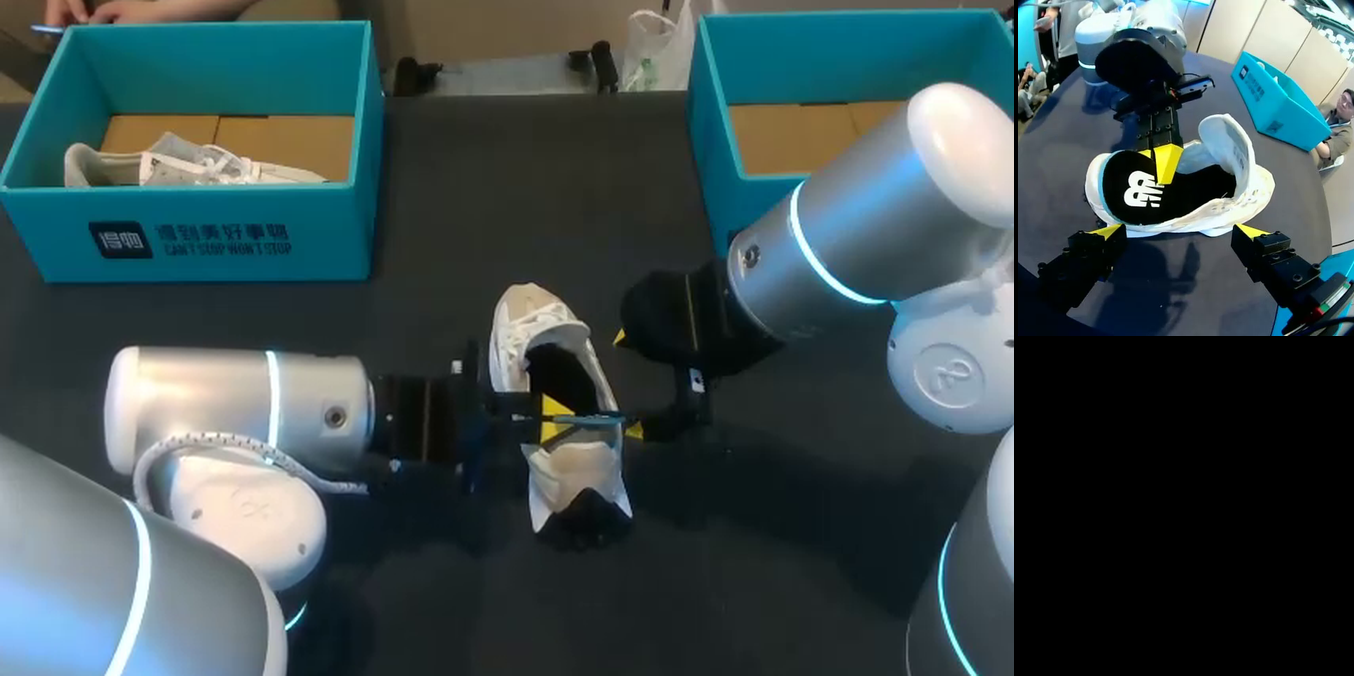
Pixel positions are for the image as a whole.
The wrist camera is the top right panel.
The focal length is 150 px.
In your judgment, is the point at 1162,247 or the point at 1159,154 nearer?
the point at 1159,154

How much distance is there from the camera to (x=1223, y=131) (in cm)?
12.2

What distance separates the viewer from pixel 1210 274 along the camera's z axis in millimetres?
182

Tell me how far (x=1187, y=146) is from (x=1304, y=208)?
1.233 ft

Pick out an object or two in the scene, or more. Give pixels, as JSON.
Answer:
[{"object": "insole", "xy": [1136, 192]}, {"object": "shoe", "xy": [1243, 184]}]

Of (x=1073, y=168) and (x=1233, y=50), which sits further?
(x=1233, y=50)

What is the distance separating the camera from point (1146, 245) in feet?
0.603

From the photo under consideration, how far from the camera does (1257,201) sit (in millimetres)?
196

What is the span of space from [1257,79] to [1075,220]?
1.877ft

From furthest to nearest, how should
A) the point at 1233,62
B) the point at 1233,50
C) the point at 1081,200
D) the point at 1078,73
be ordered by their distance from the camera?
the point at 1233,62 → the point at 1233,50 → the point at 1078,73 → the point at 1081,200

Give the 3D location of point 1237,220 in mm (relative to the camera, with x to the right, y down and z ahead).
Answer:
(73, 74, 189)

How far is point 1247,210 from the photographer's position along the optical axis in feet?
0.624

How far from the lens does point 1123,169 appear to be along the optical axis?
11.5cm

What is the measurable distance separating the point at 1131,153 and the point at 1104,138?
0.175 metres

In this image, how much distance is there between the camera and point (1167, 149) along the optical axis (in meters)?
0.134

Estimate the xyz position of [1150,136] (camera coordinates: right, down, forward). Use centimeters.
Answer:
(-3.7, -3.3, 14.9)

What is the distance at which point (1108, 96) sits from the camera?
0.307 metres

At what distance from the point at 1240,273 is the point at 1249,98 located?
1.562 ft
